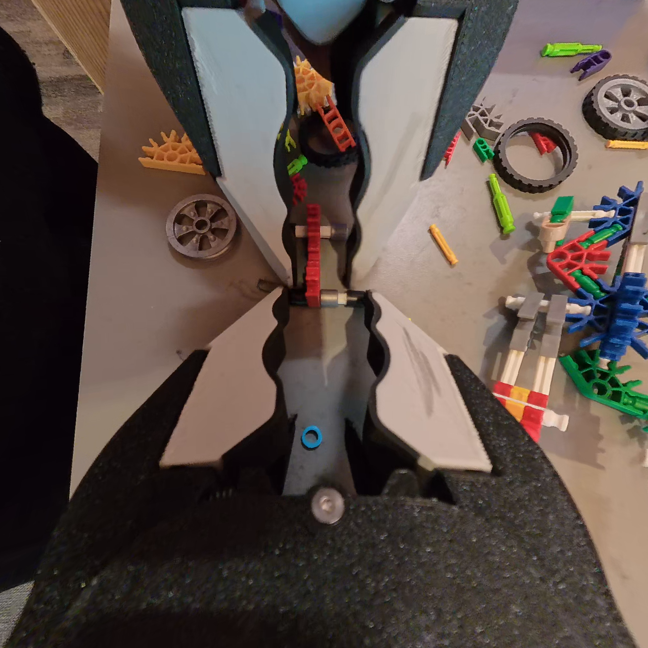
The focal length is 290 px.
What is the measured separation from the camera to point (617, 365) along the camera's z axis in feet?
0.479

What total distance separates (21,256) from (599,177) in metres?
0.313

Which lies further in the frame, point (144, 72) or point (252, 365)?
point (144, 72)

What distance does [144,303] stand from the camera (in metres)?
0.156

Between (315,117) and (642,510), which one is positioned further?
(315,117)

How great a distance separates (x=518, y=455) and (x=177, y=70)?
0.130 meters

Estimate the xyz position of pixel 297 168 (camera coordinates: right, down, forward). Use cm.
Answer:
(-1.6, -9.1, 16.7)

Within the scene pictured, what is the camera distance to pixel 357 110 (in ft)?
0.282

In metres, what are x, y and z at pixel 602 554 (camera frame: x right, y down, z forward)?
(0.126, 0.104, 0.128)

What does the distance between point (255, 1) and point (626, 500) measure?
242mm

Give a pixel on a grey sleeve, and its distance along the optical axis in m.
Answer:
[333,298], 0.147 m

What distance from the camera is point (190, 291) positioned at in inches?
6.21

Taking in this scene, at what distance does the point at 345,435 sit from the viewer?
141 millimetres

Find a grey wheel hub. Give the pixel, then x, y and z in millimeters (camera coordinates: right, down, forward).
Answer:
[202,227], at (-69, -55, 165)

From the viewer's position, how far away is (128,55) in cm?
19.3

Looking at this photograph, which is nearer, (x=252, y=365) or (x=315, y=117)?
(x=252, y=365)

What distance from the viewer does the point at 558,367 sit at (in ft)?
0.480

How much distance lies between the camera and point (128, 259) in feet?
0.531

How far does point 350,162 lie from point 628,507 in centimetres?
22.1
